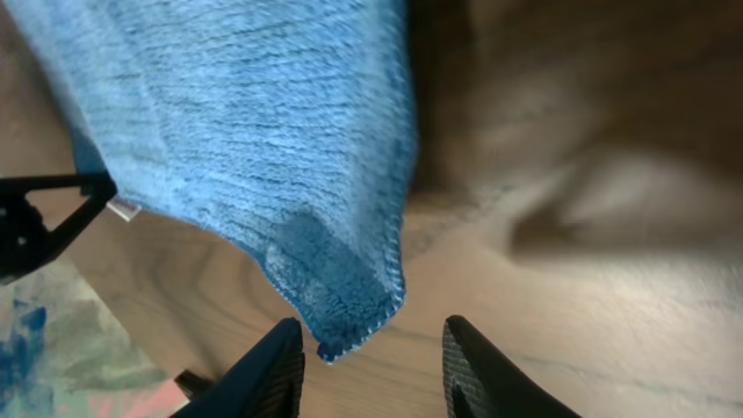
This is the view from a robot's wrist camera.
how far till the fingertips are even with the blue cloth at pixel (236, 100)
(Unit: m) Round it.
Roughly 0.07 metres.
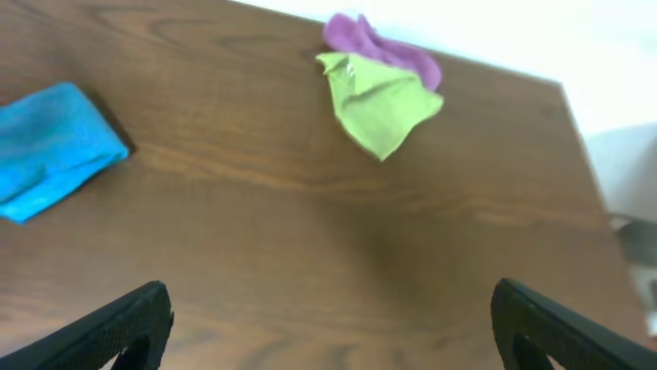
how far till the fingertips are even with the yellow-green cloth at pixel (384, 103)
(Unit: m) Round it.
Roughly 0.43 metres.
